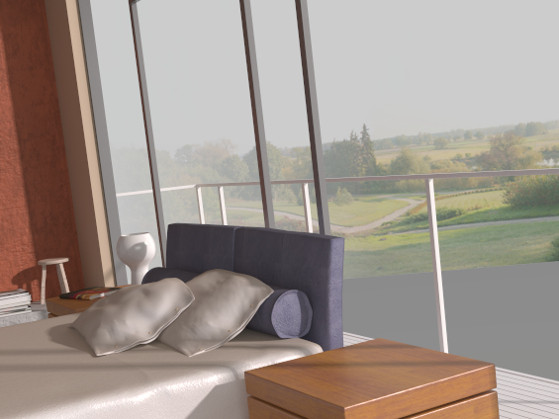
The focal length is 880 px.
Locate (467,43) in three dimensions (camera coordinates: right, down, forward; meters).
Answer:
(4.88, -4.30, 22.69)

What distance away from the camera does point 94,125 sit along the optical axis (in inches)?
275

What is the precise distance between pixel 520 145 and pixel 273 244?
2004 centimetres

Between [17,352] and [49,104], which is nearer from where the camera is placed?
[17,352]

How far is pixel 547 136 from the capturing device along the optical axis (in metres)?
22.5

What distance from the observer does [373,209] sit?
23.5 metres

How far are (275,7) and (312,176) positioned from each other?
4555 millimetres

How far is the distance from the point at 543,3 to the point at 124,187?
12255 millimetres

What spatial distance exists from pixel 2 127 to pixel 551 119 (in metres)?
17.9

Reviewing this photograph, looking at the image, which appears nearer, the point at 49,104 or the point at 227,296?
the point at 227,296

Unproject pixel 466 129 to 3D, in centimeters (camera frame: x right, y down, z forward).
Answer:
(492, -210, 2288)

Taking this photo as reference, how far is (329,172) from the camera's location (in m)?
23.7

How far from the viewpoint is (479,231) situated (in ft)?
75.6

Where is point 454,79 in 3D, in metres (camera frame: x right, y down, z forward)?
(4.58, -3.40, 22.83)

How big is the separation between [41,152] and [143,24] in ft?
57.8

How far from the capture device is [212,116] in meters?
24.2

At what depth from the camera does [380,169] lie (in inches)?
921

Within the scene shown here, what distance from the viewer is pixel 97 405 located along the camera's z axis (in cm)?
281

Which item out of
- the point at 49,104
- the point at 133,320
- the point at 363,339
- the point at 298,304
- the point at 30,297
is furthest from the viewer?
the point at 49,104

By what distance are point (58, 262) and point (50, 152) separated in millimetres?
949

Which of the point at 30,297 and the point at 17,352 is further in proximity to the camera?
the point at 30,297

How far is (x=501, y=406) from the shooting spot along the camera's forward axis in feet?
12.3

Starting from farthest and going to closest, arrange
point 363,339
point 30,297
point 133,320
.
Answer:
point 30,297 → point 363,339 → point 133,320
